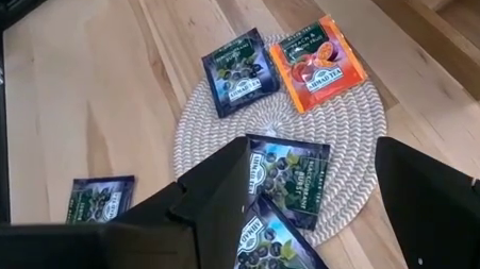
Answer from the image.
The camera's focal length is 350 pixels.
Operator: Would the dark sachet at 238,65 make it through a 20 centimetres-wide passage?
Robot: yes
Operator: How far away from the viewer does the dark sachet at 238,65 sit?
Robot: About 13.3 inches.
